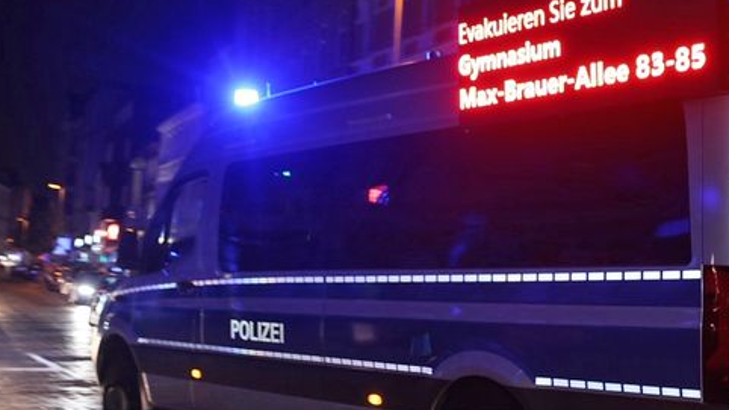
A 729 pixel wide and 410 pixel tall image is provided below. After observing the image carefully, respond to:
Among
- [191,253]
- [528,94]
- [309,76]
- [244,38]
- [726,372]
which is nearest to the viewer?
[726,372]

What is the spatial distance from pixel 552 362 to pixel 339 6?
29.9 m

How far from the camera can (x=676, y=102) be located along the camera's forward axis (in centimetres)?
497

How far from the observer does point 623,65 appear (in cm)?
513

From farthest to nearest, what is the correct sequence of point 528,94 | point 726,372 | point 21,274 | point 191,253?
1. point 21,274
2. point 191,253
3. point 528,94
4. point 726,372

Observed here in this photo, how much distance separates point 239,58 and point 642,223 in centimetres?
4189

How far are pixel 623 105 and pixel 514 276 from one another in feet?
3.59

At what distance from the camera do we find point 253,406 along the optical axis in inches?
301

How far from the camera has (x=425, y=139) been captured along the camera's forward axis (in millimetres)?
6463

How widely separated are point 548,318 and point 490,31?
5.68 feet

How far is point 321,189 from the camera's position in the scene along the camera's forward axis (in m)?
7.20

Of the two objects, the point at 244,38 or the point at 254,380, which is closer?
the point at 254,380

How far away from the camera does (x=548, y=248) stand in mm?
5453

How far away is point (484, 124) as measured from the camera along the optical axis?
5.97m

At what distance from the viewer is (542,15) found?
5719 mm

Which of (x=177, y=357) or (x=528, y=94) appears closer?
(x=528, y=94)

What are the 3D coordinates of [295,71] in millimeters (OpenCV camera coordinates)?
(-2484, -4876, 38354)

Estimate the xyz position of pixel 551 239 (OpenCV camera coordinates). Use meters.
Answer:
(0.98, 0.18, 5.46)

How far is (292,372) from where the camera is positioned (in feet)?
23.7

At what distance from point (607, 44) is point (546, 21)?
0.50 m

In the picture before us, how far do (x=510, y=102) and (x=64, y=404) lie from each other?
7.62 metres

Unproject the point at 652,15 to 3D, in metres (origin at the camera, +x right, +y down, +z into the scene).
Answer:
(1.42, -0.93, 5.04)

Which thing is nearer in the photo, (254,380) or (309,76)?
(254,380)
